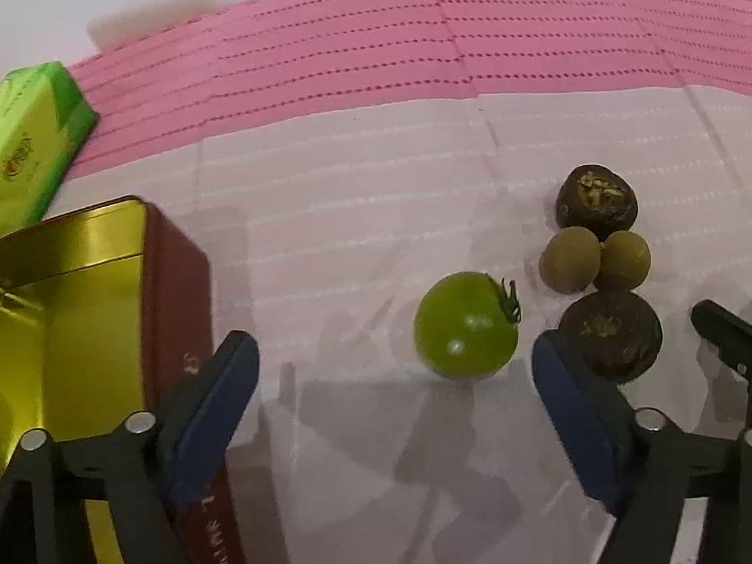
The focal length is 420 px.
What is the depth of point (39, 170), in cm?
19.7
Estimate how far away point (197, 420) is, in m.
0.07
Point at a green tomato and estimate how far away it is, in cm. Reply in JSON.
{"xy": [466, 321], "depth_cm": 13.1}
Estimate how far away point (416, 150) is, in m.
0.20
